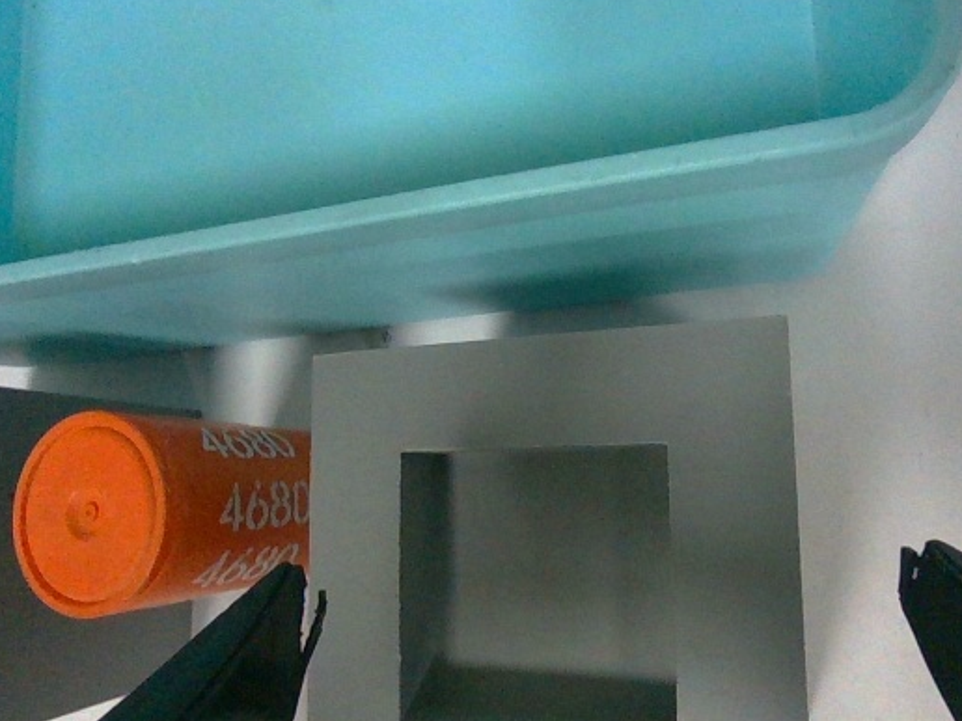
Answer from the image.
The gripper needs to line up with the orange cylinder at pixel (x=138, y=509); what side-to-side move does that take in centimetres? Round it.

Left 9 cm

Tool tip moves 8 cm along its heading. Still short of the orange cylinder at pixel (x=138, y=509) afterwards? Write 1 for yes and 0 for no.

0

